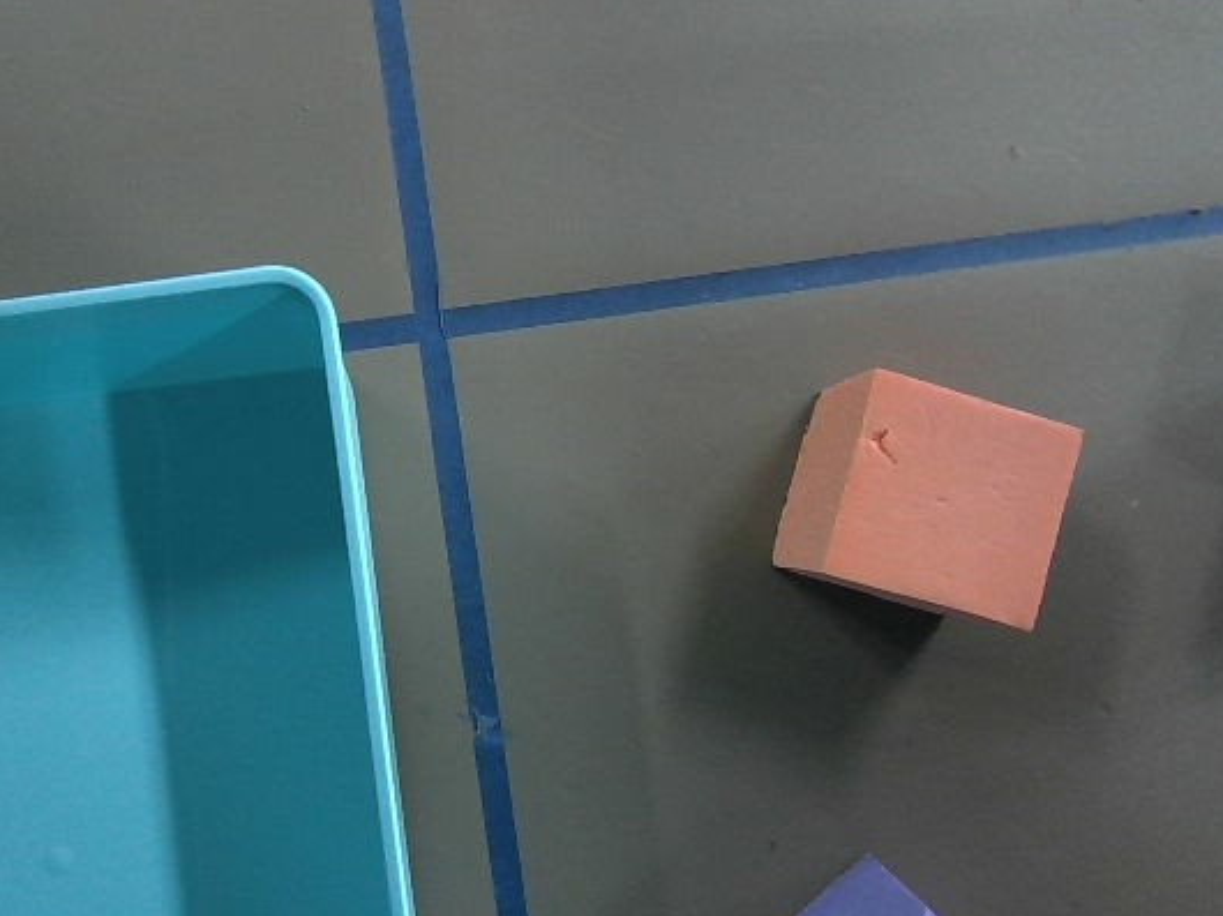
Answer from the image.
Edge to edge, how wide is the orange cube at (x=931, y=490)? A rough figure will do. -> 8 centimetres
